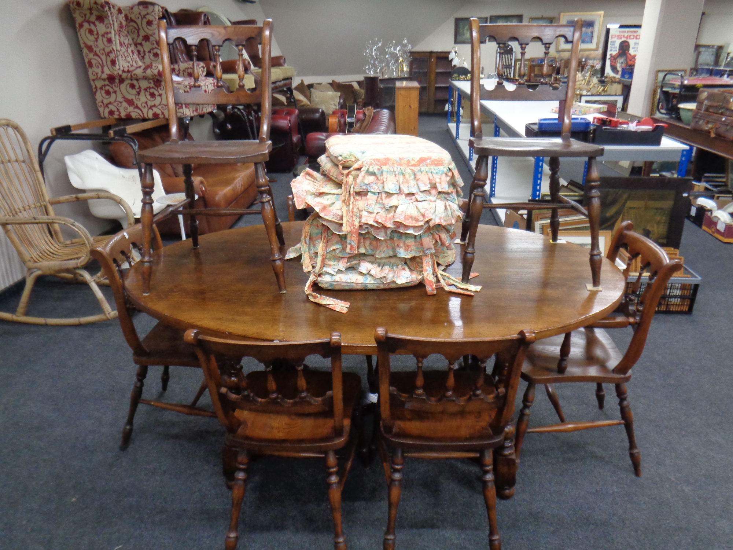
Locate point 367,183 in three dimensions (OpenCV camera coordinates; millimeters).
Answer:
(2, -253, 1376)

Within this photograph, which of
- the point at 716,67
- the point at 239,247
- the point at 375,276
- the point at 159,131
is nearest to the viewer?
the point at 375,276

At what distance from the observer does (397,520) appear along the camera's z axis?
160cm

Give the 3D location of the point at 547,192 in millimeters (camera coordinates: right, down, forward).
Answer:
(1446, -656, 3969)

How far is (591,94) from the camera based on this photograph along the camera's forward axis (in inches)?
239

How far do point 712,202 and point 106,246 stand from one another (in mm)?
4462

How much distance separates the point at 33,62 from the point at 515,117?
12.0 ft

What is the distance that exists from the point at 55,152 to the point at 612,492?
386cm

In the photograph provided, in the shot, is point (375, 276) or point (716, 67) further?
point (716, 67)

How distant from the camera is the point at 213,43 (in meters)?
1.72

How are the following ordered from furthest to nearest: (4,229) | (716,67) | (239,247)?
(716,67), (4,229), (239,247)

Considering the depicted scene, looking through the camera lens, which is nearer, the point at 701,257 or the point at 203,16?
the point at 701,257

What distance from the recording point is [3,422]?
207 cm

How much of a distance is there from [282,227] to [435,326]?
0.94 meters

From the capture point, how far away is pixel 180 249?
6.37 ft

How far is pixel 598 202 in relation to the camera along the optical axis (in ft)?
5.08

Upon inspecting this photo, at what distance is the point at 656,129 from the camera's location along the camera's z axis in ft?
10.4

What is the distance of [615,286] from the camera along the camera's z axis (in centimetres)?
156

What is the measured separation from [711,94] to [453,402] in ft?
14.0

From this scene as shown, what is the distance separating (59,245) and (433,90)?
9100mm

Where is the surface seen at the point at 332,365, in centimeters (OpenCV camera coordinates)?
(-8, 22, 120)

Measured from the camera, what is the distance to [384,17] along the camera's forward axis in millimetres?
9430

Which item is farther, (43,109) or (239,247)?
(43,109)
